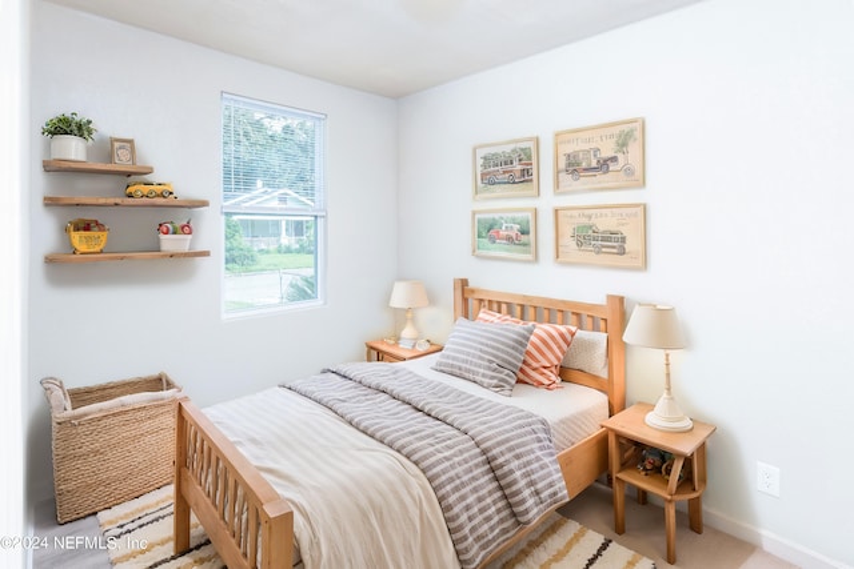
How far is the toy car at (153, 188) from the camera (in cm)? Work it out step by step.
Endpoints: (124, 190), (174, 190)
Physical span ≈ 28.2 cm
Apparent span = 174 − 124 = 50 px
Focal length ≈ 480 px
Distance = focal length × physical span ÷ apparent span = 480 × 28.2 ÷ 50 = 270.7 cm
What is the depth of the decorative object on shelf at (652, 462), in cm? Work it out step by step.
Endpoints: (648, 446), (648, 474)
Physical span ≈ 14.0 cm
Apparent span = 474 − 446 = 28 px
Distance = focal length × physical span ÷ apparent span = 480 × 14.0 ÷ 28 = 240.0 cm
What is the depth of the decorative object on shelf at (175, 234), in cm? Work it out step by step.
Endpoints: (157, 236), (192, 236)
Physical span ≈ 20.6 cm
Apparent span = 192 − 157 = 35 px
Distance = focal length × physical span ÷ apparent span = 480 × 20.6 ÷ 35 = 282.5 cm
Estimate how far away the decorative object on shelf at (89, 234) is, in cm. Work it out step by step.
Endpoints: (64, 230), (109, 230)
Physical span ≈ 23.5 cm
Apparent span = 109 − 64 = 45 px
Distance = focal length × physical span ÷ apparent span = 480 × 23.5 ÷ 45 = 250.7 cm
